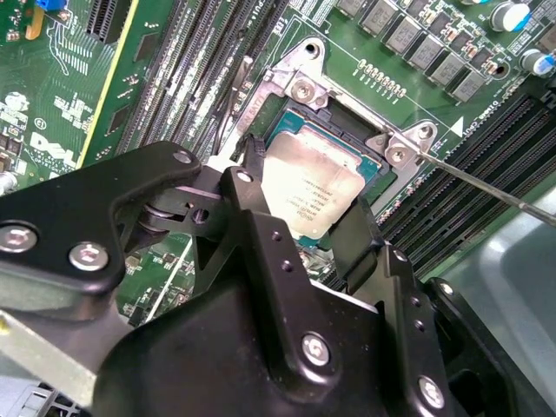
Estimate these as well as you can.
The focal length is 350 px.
- distance from camera to the thin bare metal lever at (x=486, y=186)? Use cm. No need to be exact.
= 10
- Estimate how far from the lens point (x=352, y=280) is. Use cm. No need to be exact.
= 13
- At what distance from the camera does point (x=50, y=122) appear? Use cm. No need to be exact.
= 15
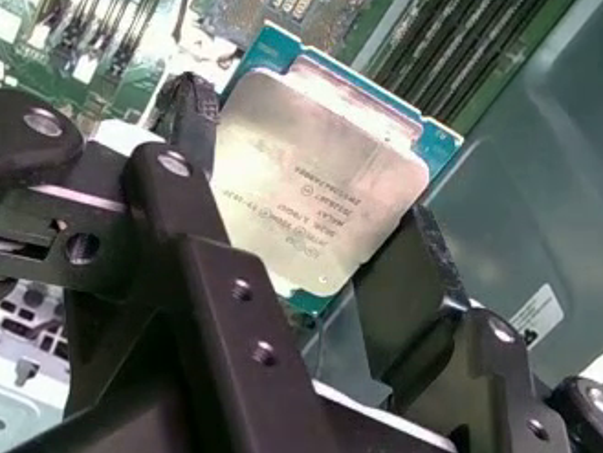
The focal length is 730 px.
- distance from camera to point (x=264, y=226)? Use cm. No need to be exact.
= 15
- Estimate how far from the lens the cpu at (x=319, y=182) is. Use cm. No need to be exact.
= 15
- At what distance from the camera does point (x=15, y=24) appear? Use cm. No need to be exact.
= 28
